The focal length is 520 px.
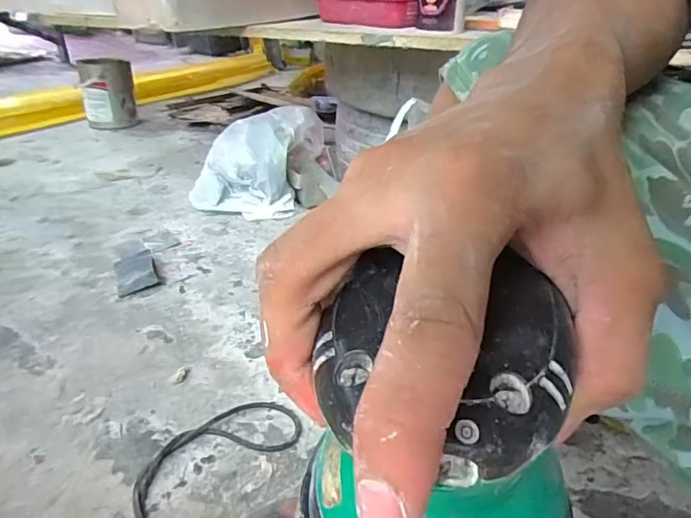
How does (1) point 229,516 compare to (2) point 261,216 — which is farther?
(2) point 261,216

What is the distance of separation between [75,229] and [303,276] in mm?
1071

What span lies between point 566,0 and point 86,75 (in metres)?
1.76

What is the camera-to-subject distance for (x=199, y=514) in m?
0.53

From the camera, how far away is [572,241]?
0.493ft

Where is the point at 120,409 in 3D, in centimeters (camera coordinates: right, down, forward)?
(-28.0, 18.8, 64.4)

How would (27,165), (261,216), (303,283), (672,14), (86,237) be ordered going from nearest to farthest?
(303,283)
(672,14)
(86,237)
(261,216)
(27,165)

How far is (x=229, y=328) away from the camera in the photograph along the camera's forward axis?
0.81 meters

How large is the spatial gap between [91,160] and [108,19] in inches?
17.96

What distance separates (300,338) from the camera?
0.15 meters

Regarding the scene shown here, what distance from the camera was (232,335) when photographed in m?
0.79

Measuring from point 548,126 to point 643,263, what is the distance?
48mm

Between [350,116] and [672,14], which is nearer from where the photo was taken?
[672,14]

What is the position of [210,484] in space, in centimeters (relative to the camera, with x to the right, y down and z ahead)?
(-14.6, 24.4, 56.2)

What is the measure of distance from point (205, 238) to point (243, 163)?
183 mm

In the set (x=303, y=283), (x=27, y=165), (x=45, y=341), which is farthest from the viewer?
(x=27, y=165)

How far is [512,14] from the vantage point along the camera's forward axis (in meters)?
0.86

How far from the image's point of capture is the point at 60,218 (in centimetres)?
111.7

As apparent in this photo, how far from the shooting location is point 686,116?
11.46 inches

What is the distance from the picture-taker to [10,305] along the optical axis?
2.711 ft

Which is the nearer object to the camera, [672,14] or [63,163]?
[672,14]

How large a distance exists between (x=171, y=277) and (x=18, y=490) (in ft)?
1.41

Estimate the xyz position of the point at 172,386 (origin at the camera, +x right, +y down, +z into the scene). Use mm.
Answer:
(-230, 169, 689)
